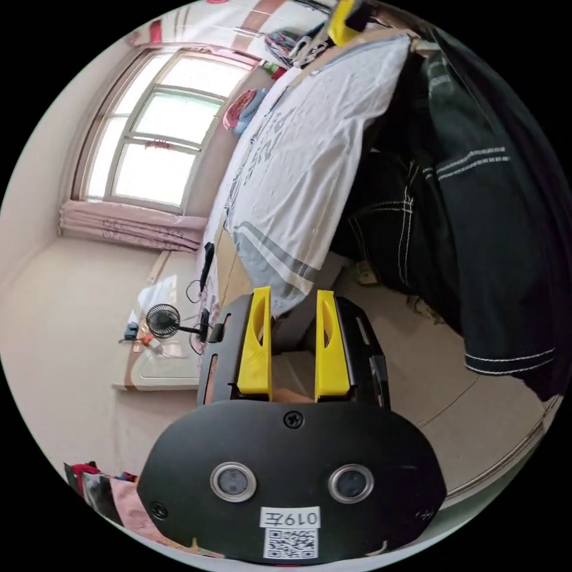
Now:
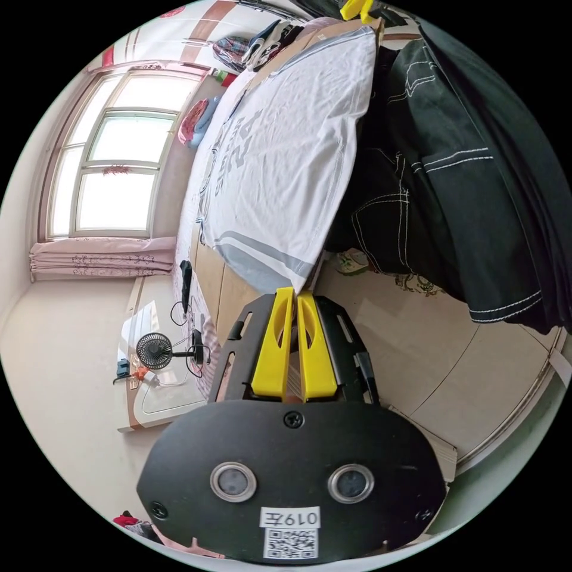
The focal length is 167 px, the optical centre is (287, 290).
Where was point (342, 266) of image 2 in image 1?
[359, 276]
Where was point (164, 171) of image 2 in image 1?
[205, 154]
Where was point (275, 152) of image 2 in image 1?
[296, 149]
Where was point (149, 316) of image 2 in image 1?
[168, 288]
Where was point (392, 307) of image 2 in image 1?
[403, 327]
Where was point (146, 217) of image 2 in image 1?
[181, 194]
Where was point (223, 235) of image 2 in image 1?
[241, 224]
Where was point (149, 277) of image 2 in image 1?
[175, 252]
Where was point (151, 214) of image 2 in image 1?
[187, 192]
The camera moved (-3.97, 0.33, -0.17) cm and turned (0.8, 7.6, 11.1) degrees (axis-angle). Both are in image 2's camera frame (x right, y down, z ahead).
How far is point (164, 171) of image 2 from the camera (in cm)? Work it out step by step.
Same point in image 1: (205, 154)
Lens distortion: too large to triangulate
Depth by eye ≈ 142.0 cm
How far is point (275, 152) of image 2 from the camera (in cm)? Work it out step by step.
Same point in image 1: (296, 149)
Lens distortion: too large to triangulate
Depth by eye ≈ 21.4 cm
